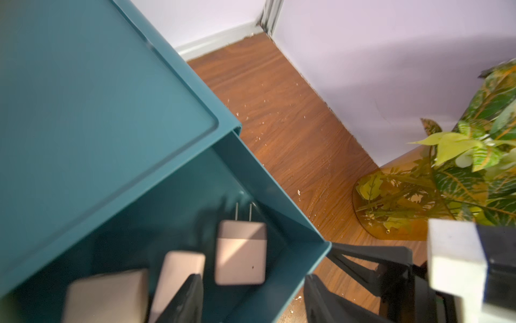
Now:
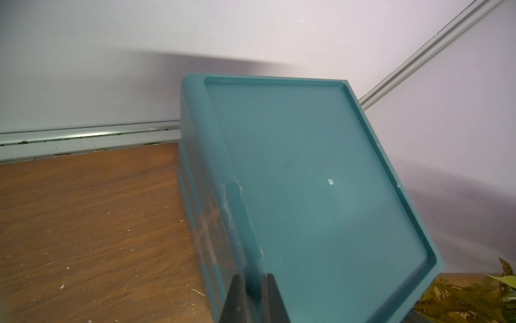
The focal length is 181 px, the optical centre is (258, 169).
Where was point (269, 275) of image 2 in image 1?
moved
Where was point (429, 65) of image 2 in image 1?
out of view
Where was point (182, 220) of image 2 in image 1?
hidden
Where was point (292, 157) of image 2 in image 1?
out of view
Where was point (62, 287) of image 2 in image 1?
out of view
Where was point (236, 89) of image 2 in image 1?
out of view
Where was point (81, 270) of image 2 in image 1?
out of view
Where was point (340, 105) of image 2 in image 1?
out of view
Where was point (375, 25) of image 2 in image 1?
out of view
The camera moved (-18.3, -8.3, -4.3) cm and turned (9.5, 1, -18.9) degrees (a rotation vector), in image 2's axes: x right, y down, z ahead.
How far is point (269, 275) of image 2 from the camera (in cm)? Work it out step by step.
Match in image 1: it moved, so can't triangulate
Estimated depth ≈ 9.2 cm
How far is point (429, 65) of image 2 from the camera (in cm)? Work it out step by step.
Match in image 1: out of view, so can't triangulate
Estimated depth ≈ 45.0 cm
